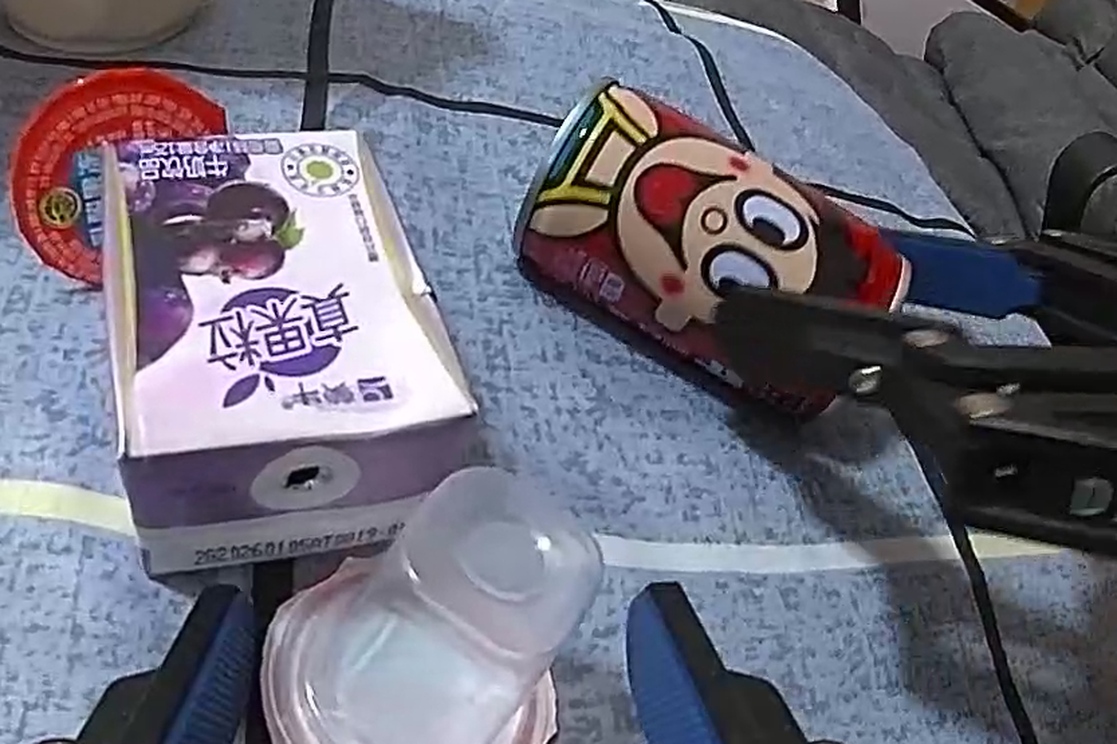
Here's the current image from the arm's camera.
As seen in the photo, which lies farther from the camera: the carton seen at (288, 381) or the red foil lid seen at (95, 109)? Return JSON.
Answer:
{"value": "red foil lid"}
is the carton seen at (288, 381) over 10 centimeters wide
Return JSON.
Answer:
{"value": false}
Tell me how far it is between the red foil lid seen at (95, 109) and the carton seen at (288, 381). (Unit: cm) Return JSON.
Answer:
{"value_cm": 7.4}
